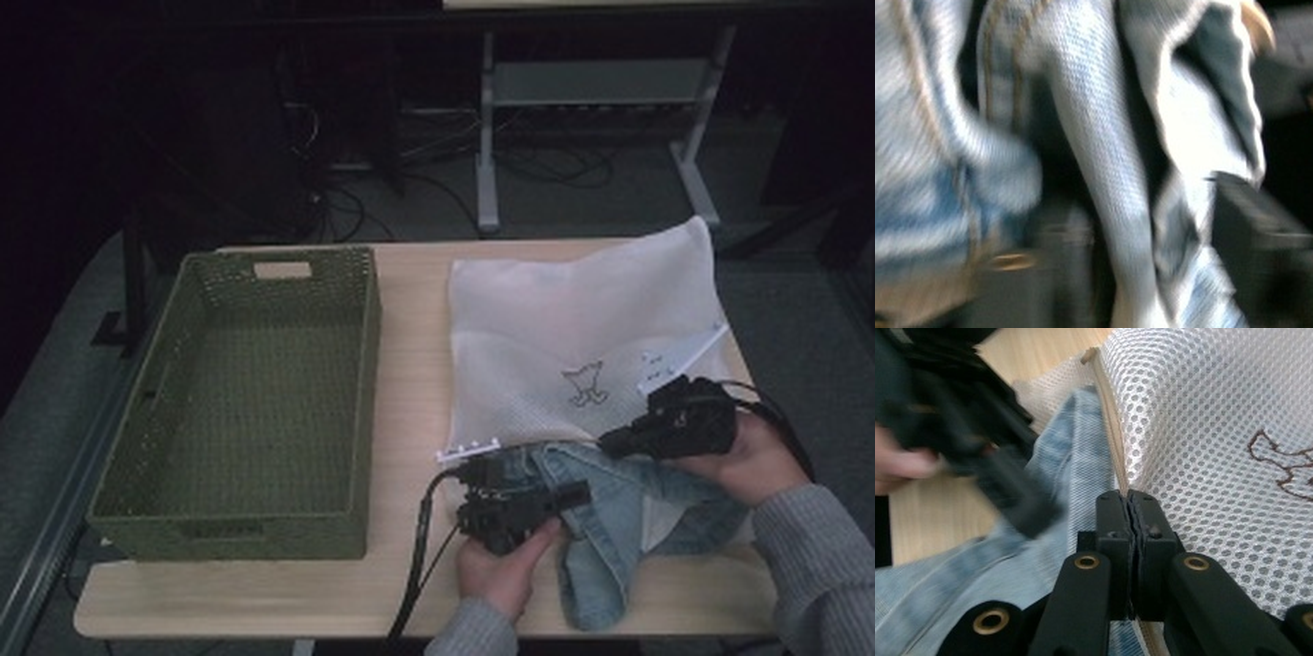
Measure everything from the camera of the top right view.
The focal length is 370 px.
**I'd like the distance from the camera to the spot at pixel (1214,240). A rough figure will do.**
It's 4in away.

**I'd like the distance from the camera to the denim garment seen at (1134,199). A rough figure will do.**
It's 3in away.

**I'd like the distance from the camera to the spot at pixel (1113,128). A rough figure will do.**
It's 3in away.

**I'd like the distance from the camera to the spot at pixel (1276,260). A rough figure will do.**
It's 3in away.

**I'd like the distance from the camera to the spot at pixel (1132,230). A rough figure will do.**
It's 3in away.

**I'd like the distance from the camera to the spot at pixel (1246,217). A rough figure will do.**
It's 3in away.

